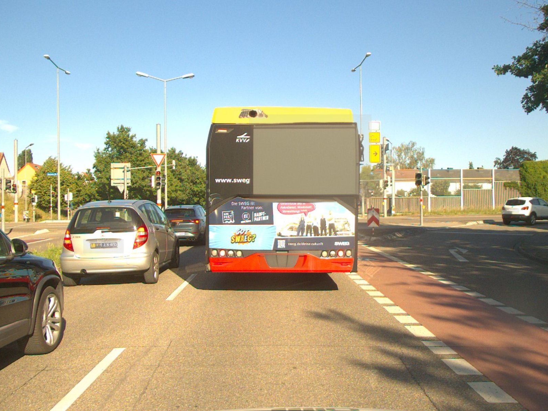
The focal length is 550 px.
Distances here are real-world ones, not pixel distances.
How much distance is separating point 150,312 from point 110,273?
3091 mm

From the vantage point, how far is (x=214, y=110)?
30.2 ft

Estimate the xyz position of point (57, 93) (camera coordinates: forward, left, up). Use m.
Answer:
(44.67, 17.32, 8.54)

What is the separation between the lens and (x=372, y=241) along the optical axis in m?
21.5

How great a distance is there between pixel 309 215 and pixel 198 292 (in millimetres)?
2306

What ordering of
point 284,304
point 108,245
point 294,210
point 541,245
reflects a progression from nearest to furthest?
1. point 284,304
2. point 294,210
3. point 108,245
4. point 541,245

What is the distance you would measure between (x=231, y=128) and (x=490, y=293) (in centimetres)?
519

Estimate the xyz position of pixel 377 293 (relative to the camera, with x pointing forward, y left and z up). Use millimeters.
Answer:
(9470, -1776, -1430)

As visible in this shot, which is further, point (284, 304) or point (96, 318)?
point (284, 304)

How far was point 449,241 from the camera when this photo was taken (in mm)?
21580

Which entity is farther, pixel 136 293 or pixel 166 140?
pixel 166 140

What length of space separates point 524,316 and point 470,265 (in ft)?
21.2

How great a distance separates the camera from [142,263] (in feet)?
33.9

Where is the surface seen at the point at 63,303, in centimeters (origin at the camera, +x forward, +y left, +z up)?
(622, 235, -104)

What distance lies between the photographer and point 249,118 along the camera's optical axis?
29.8 feet

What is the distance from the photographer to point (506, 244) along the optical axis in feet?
66.0

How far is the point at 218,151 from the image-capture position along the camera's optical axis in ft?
29.6

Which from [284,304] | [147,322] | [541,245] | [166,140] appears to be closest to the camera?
[147,322]

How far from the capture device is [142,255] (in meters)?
10.3

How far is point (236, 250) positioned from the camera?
903cm

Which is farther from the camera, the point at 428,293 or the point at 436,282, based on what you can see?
the point at 436,282

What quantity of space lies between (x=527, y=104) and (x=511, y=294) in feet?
24.7

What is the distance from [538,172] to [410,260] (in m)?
57.8
